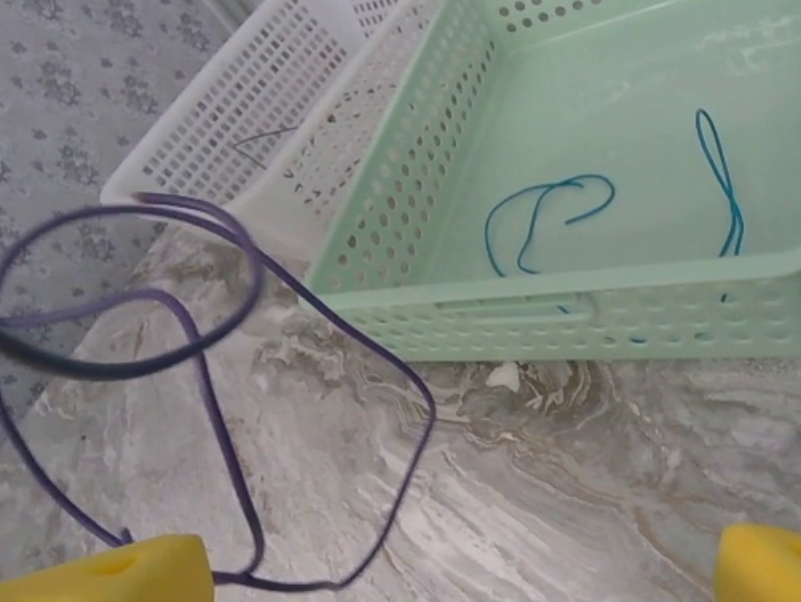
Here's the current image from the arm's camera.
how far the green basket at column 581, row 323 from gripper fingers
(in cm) 20.3 cm
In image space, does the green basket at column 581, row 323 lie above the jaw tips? yes
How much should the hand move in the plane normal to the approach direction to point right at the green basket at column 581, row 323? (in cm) 5.7 cm right; 4.9 cm down
